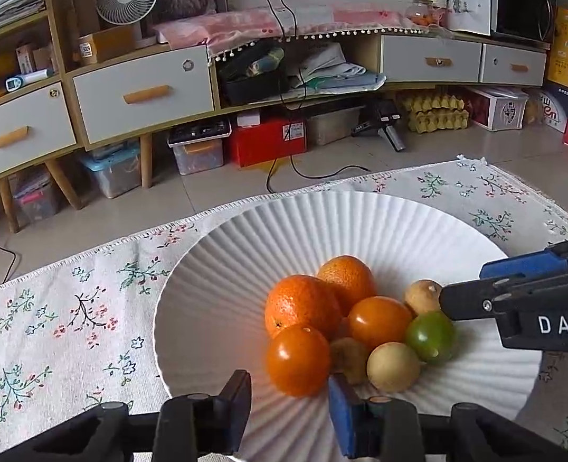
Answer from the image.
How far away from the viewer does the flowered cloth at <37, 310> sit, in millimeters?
261 mm

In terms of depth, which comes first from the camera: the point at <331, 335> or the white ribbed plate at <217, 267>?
the point at <331, 335>

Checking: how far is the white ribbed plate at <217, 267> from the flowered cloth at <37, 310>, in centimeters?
15.6 cm

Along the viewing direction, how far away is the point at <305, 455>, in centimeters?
14.0 cm

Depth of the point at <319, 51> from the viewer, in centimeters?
116.7 cm

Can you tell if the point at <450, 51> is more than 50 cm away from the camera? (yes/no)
yes

